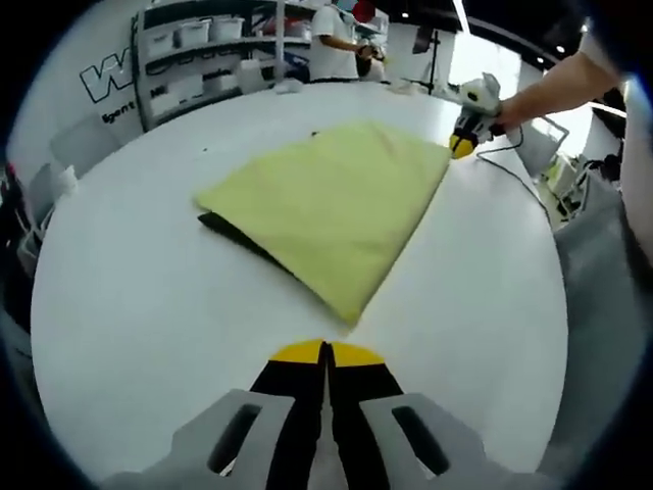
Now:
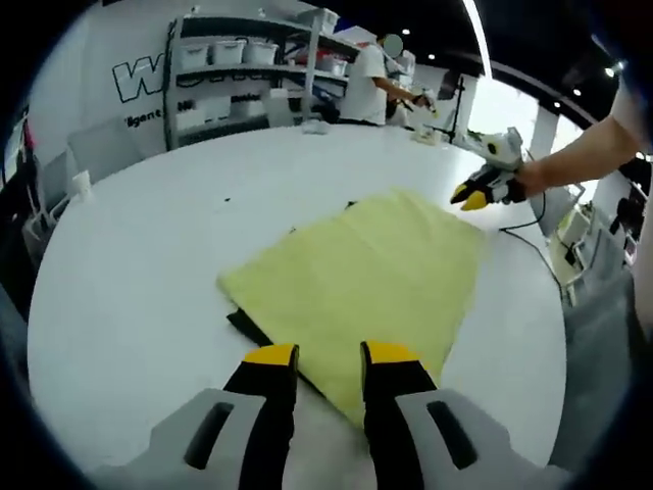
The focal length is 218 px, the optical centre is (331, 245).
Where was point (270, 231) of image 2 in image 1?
[244, 161]
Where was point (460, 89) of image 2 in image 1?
[435, 43]
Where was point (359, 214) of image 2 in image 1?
[326, 142]
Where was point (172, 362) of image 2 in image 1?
[152, 276]
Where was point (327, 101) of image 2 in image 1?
[300, 66]
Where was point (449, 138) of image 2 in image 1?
[428, 90]
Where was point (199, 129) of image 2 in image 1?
[174, 110]
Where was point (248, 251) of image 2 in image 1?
[223, 178]
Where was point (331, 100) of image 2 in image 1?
[304, 65]
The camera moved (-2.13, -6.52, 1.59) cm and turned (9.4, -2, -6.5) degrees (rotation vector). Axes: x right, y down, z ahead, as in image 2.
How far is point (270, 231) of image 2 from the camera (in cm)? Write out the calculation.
Same point in image 1: (244, 161)
Lens distortion: too large to triangulate
Depth ≈ 27.7 cm
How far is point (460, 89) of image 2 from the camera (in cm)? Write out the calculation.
Same point in image 1: (435, 43)
Lens distortion: too large to triangulate
Depth ≈ 139.7 cm
